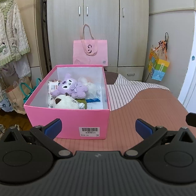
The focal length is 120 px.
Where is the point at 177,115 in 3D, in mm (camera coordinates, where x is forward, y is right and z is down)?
(365, 308, 72)

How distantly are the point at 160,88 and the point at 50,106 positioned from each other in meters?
0.523

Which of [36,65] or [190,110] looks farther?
[36,65]

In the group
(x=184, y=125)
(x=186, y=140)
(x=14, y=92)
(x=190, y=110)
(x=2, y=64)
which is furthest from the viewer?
(x=14, y=92)

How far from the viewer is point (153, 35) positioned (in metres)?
0.975

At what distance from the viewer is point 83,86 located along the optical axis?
0.371 meters

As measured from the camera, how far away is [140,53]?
1.143m

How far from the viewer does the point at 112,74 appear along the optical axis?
0.701 meters

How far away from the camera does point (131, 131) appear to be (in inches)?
12.54

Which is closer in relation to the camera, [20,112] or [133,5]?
[133,5]

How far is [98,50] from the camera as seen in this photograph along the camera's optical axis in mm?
959

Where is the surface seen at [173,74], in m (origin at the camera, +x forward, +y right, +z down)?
(0.751, 0.597, -0.182)

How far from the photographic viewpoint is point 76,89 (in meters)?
0.359

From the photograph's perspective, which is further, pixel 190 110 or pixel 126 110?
pixel 190 110

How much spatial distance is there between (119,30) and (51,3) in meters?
0.722

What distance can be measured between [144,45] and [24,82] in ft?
4.454

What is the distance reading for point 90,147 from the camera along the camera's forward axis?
0.273m

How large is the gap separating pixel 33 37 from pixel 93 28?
644mm

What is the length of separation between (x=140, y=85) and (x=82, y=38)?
29.34 inches

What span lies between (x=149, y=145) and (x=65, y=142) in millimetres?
263

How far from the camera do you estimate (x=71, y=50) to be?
1019 millimetres

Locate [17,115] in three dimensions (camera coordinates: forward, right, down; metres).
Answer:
(1.208, -1.038, 0.236)

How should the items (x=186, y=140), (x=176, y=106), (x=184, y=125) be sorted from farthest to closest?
(x=176, y=106) → (x=184, y=125) → (x=186, y=140)
